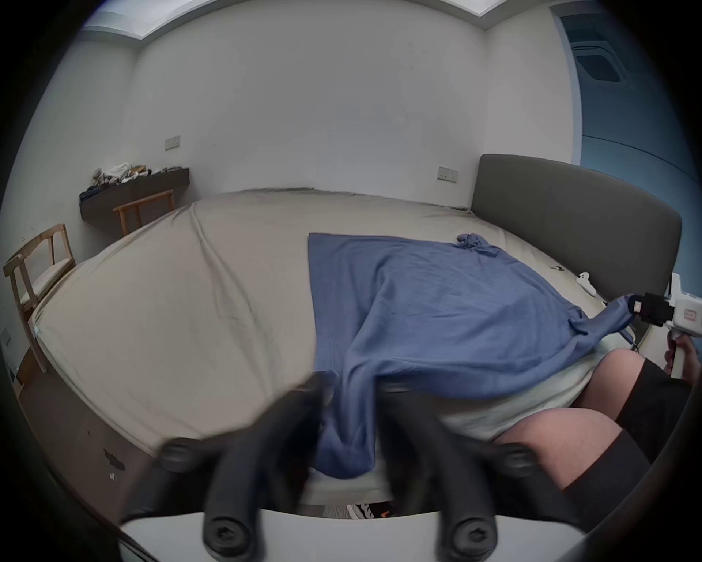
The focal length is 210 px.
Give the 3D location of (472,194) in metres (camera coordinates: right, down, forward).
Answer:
(0.978, -0.706, 1.406)

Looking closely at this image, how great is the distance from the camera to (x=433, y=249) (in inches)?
21.08

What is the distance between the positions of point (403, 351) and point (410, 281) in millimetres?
167

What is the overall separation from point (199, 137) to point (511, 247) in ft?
6.83

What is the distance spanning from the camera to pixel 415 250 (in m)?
0.51

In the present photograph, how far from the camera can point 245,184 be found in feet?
4.21

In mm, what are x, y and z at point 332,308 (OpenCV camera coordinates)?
(-27, 37, 284)

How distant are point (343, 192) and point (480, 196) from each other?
1.03 meters

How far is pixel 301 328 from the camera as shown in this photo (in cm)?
24.9

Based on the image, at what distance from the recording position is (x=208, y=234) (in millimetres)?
510

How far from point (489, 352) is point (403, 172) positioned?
4.675 feet

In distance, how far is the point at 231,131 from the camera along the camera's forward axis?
106.4 cm

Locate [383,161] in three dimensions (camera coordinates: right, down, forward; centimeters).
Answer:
(22.2, -84.1, 128.2)

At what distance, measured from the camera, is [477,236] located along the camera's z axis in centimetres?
64.2

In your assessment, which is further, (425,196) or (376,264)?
(425,196)

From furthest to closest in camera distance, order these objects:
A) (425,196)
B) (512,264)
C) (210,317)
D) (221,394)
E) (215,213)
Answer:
(425,196)
(215,213)
(512,264)
(210,317)
(221,394)

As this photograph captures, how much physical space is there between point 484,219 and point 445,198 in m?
0.34

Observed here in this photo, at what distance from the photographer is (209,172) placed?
1.20 metres

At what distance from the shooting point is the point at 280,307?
27.7 cm

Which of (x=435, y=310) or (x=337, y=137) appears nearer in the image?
(x=435, y=310)

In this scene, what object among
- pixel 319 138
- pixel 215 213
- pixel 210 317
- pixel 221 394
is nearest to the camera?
pixel 221 394

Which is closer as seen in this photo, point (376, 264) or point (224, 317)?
point (224, 317)

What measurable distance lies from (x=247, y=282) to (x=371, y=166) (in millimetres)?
1303
